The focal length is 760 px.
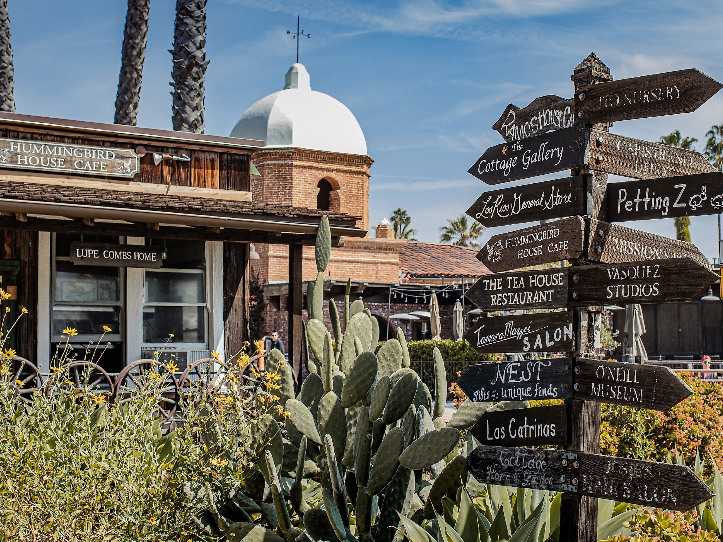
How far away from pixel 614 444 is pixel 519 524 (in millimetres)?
3874

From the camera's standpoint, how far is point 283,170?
27992mm

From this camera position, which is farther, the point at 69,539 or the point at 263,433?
the point at 263,433

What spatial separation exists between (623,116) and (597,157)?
236 millimetres

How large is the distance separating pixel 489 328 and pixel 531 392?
44cm

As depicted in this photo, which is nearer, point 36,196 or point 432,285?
point 36,196

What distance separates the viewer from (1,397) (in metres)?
3.90

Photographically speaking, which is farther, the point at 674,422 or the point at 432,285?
the point at 432,285

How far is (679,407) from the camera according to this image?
769cm

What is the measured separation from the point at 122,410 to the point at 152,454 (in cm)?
102

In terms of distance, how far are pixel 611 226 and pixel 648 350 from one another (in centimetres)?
3006

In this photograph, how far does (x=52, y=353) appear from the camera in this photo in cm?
967

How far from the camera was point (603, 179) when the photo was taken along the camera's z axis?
3.96 meters

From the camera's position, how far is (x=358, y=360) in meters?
4.27

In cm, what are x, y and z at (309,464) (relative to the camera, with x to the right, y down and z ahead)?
(-31, 117, 462)

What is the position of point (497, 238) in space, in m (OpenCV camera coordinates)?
(0.76, -0.18, 4.24)

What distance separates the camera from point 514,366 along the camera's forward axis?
157 inches

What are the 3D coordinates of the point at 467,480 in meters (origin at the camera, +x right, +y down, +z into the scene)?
(0.59, 1.17, 4.28)

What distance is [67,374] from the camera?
14.2 feet

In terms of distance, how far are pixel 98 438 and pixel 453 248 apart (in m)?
31.0

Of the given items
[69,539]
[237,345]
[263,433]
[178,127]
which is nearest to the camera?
[69,539]

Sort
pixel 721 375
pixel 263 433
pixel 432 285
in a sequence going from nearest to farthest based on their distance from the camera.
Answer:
pixel 263 433 → pixel 721 375 → pixel 432 285

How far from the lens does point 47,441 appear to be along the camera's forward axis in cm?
396
